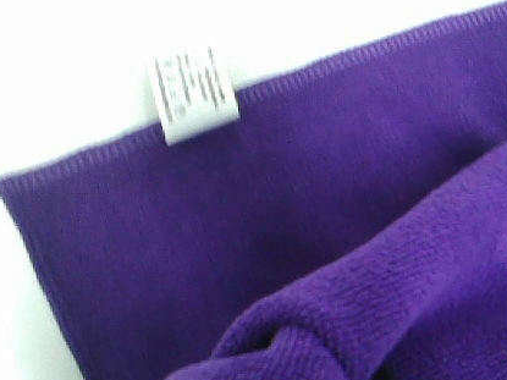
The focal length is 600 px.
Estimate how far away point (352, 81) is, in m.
0.214
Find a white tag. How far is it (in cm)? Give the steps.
Pixel: (194, 95)
Edges: (181, 50), (204, 130)
Apparent size = √((204 - 181)² + (130 - 50)²) = 83 px
Physical size ≈ 2.9 cm
Depth = focal length · physical size / apparent size = 600 · 2.9 / 83 = 21.0 cm
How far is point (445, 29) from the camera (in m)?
0.223
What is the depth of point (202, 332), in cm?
19.7
